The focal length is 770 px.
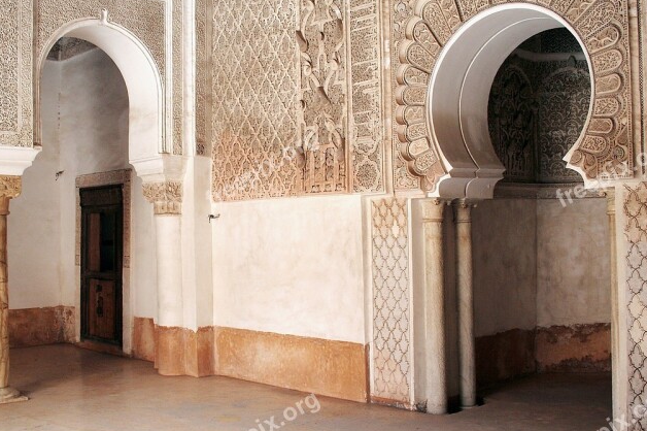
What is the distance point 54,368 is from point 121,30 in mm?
3396

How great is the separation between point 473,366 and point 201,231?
2.76 m

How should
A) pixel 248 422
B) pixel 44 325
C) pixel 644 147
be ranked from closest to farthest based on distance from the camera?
pixel 644 147
pixel 248 422
pixel 44 325

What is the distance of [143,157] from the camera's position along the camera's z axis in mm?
7014

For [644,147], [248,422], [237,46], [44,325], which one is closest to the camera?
[644,147]

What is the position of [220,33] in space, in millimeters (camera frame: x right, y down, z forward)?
(-959, -1701, 7147)

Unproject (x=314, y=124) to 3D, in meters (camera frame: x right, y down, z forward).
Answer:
(-0.07, -0.74, 6.21)

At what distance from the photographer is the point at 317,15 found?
246 inches

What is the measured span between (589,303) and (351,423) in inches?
114

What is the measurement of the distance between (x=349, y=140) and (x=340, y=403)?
2013mm

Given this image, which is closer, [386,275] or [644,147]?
[644,147]

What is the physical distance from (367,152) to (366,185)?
0.82 ft

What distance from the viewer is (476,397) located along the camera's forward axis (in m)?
5.95

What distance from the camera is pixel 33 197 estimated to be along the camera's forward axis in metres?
9.30

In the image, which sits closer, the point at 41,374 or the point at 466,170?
the point at 466,170

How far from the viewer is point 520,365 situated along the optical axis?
23.0 ft

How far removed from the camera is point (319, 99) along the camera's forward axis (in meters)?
6.15

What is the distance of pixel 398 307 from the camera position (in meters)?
5.69

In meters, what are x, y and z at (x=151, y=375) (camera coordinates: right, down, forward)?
(-1.59, 1.49, 7.11)

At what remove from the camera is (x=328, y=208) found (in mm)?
6132

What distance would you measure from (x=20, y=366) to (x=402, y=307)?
4260 mm

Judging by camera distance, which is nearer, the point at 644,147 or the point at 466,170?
the point at 644,147

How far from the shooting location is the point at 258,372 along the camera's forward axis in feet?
22.1
